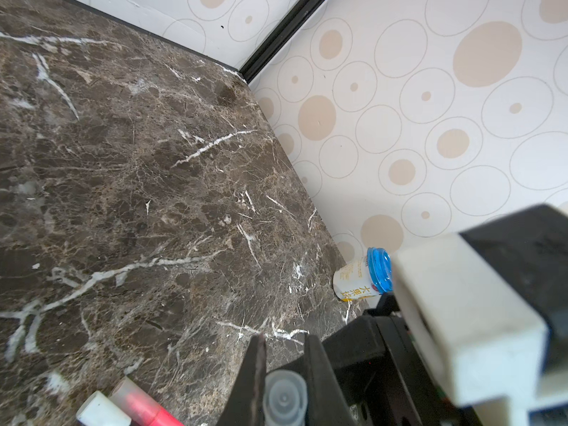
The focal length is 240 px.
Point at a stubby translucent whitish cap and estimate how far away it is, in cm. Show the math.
Pixel: (284, 400)
Endpoints: (263, 397), (307, 397)
Size in the image = 307 - 263 = 44 px
Physical size ≈ 1.2 cm
Distance from the camera = focal length · physical size / size in the image = 240 · 1.2 / 44 = 6.5 cm
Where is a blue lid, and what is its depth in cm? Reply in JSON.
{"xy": [377, 255], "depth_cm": 46.9}
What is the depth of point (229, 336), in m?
0.268
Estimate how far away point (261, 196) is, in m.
0.438
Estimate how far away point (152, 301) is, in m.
0.223
